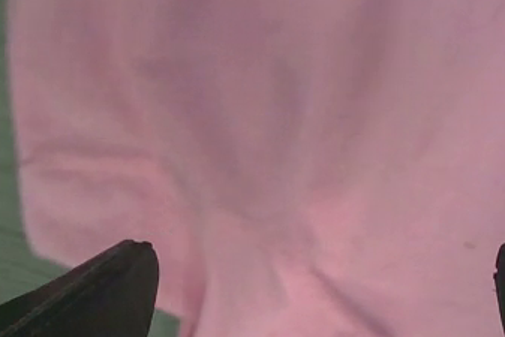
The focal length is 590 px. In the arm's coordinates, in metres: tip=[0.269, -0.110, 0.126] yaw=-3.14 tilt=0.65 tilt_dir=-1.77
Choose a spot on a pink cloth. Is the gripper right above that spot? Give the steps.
Pink cloth: at (328, 63)
Going straight down, the gripper lands at: (288, 172)
Offset right in the picture: about 0.017 m
Offset up in the picture: about 0.046 m
Picture right, in the arm's axes = (cos(yaw), sin(yaw)) = (cos(-3.14), sin(-3.14)) = (-1.000, -0.002)
Picture up, in the arm's axes = (-sin(yaw), cos(yaw)) = (0.002, -1.000)
Move = offset right * picture right + offset up * picture up = 0.017 * (-1.000, -0.002) + 0.046 * (0.002, -1.000) = (-0.017, -0.046) m
Target = tip + move = (0.269, -0.110) + (-0.017, -0.046) = (0.252, -0.156) m
Length of the move = sqrt((-0.017)^2 + (-0.046)^2) = 0.049 m
Lined up (within 0.02 m)? 0.049 >= 0.02, so no
